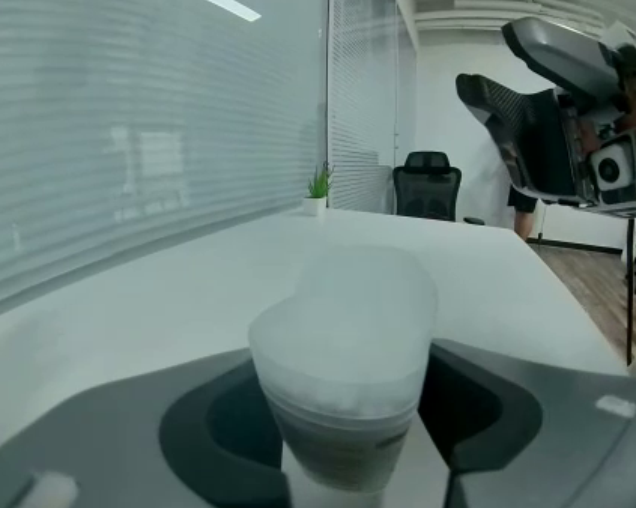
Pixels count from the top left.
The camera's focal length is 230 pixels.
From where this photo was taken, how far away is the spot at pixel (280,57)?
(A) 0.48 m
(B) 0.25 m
(A)

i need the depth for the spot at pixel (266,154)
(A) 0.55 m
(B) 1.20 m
(A)

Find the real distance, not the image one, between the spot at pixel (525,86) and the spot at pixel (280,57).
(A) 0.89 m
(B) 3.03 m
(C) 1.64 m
(B)

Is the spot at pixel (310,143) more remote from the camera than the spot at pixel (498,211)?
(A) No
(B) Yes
(A)

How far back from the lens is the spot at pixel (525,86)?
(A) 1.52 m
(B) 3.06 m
(A)

